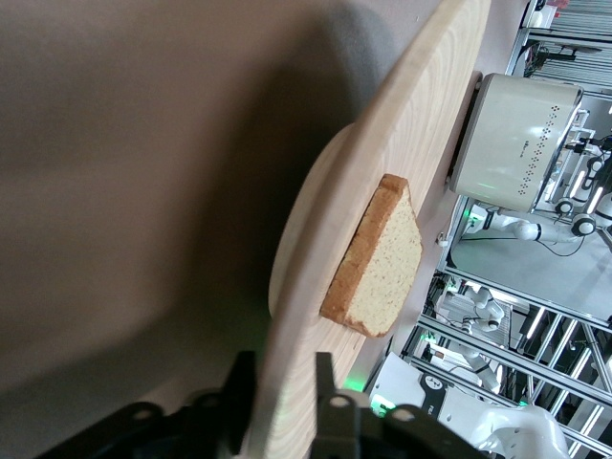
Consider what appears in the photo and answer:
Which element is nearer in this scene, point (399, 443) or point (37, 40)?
point (37, 40)

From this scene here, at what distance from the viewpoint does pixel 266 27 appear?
13.7 cm

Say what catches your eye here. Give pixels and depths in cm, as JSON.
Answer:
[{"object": "toaster", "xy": [516, 139], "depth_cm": 69.5}, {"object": "bread", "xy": [382, 259], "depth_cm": 15.1}]

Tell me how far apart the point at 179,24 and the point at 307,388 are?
0.142m

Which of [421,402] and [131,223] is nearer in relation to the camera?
[131,223]

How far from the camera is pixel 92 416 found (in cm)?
12.4

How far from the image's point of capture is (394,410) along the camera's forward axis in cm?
11.2

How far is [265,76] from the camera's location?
0.143m

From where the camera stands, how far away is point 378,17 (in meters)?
0.217

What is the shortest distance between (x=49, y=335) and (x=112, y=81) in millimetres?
71

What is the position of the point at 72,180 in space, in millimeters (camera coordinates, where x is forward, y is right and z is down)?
(93, -60, -14)

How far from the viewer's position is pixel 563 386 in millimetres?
1288

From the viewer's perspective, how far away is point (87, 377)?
0.117 meters

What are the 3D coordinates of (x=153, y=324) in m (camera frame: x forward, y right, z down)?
(0.136, -0.057, 0.033)

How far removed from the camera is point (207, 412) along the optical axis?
112mm

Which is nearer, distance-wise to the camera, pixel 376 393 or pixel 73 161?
pixel 73 161

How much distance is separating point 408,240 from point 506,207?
69.2cm

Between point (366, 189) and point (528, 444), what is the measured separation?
828 mm
